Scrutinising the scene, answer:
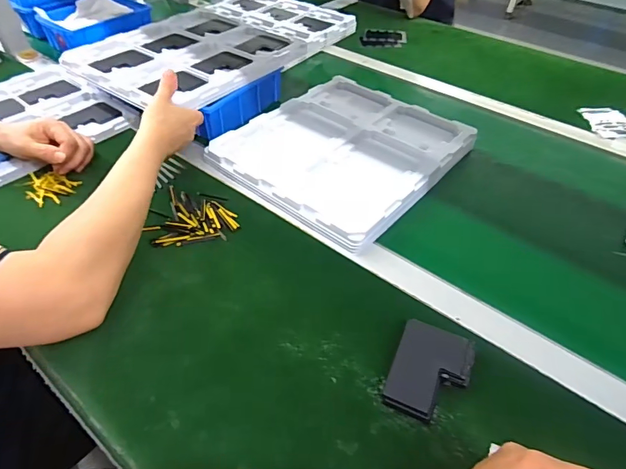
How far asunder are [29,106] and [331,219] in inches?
21.73

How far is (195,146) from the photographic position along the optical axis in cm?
63.4

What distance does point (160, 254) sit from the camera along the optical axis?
1.605 ft

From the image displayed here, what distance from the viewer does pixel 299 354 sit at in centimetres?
41.0

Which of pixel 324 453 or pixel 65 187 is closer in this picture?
pixel 324 453

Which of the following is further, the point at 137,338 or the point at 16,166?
the point at 16,166

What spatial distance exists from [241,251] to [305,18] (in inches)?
27.66

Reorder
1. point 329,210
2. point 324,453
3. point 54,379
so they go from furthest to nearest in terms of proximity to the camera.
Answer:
point 329,210 > point 54,379 > point 324,453

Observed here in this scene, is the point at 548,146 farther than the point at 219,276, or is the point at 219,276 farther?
the point at 548,146

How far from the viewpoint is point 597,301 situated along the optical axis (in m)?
0.591

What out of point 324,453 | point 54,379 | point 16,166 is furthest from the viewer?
point 16,166

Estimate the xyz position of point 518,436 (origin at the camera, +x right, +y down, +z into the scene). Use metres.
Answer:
(0.181, 0.179, 0.369)

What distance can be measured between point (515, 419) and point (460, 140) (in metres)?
0.404

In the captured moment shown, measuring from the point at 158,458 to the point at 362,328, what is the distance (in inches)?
8.59

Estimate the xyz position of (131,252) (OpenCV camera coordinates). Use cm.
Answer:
(-19.1, 1.9, 44.3)

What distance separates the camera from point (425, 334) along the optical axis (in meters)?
0.408

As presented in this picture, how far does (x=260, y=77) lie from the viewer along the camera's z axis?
0.691 metres

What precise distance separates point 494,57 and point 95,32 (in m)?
0.825

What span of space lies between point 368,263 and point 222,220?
190 millimetres

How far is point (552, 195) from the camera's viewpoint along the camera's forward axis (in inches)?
24.36

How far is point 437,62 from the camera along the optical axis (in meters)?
0.921

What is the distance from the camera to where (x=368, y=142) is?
2.080 feet

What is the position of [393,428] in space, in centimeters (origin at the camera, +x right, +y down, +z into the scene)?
(7.0, 16.8, 36.1)
